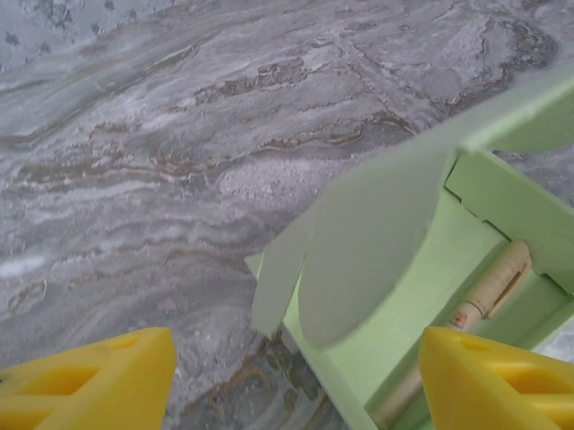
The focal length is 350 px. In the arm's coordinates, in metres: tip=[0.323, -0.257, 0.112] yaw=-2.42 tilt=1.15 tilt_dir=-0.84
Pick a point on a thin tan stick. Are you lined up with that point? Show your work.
Thin tan stick: pixel (495, 285)
Where the gripper would land if lowered straight down: (301, 418)
Offset right in the picture ≈ 0.107 m
Offset up in the picture ≈ 0.061 m
Picture right, in the arm's axes = (cos(yaw), sin(yaw)) = (cos(-2.42), sin(-2.42)) = (-0.751, -0.661)
Picture up, in the arm's axes = (-sin(yaw), cos(yaw)) = (0.661, -0.751)
Move = offset right · picture right + offset up · picture up = 0.107 · (-0.751, -0.661) + 0.061 · (0.661, -0.751) = (-0.040, -0.117) m
Goal = tip + move = (0.323, -0.257) + (-0.040, -0.117) = (0.283, -0.374) m
Length of the move = √((-0.040)² + (-0.117)²) = 0.124 m
Lined up (within 0.02 m)? 0.124 ≥ 0.02, so no
